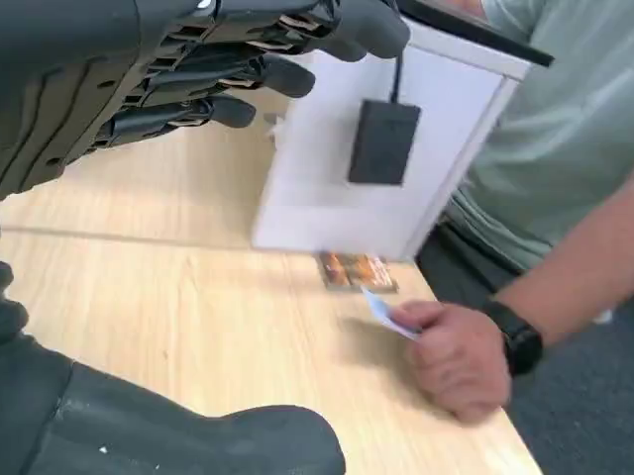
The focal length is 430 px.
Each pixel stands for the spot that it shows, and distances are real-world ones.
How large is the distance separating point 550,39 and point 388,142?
433 mm

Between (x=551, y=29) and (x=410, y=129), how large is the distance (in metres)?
0.417

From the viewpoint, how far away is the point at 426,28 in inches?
14.91

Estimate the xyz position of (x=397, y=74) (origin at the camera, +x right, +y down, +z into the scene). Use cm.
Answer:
(7.2, -14.6, 38.9)

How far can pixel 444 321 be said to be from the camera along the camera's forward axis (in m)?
0.384

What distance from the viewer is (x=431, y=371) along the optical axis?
36.3 centimetres

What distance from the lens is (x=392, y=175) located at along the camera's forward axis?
40.4cm

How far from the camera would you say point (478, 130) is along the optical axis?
1.496 feet

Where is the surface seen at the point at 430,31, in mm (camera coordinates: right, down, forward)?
(99, -181, 380)

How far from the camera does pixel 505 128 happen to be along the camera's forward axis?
27.33 inches

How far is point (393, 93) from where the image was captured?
1.277 ft

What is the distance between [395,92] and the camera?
1.272 ft

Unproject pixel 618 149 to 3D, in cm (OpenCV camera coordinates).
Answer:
(39.1, -11.4, 56.8)

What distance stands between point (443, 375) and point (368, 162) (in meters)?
0.194

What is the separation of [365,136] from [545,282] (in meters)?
0.249

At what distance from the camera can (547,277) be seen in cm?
45.3
